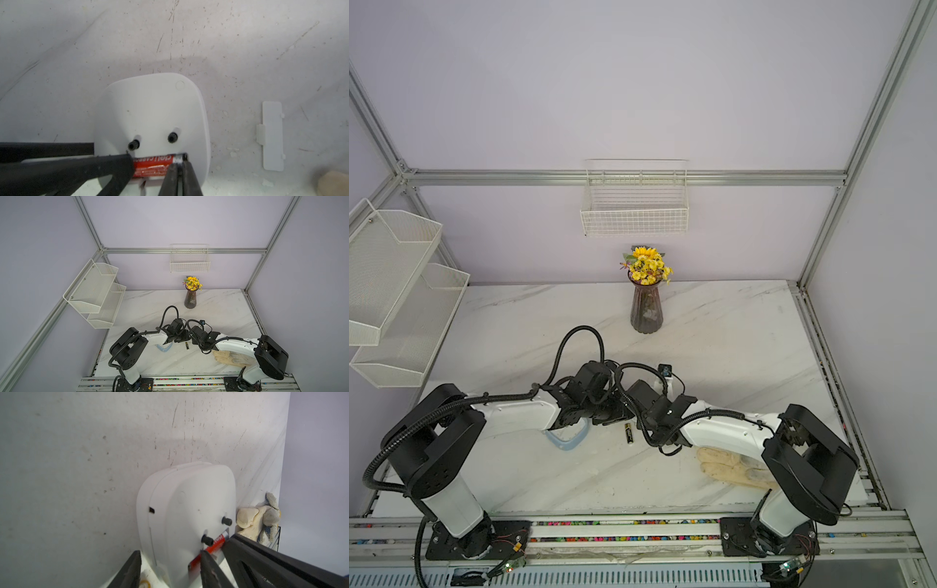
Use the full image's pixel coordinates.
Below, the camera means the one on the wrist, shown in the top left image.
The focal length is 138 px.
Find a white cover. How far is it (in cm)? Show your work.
Position in the image: (272, 135)
Edge pixels: (256, 136), (282, 136)
Span in the image = 282 - 256 = 26 px
Physical span: about 2.4 cm
Distance from the camera = focal length * physical span / span in the image = 138 * 2.4 / 26 = 12.7 cm
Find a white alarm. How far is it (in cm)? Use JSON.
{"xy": [151, 109], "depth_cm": 10.7}
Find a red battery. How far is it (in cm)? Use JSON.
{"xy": [153, 166], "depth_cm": 10.1}
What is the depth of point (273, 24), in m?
0.142
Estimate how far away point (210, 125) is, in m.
0.137
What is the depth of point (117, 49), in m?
0.161
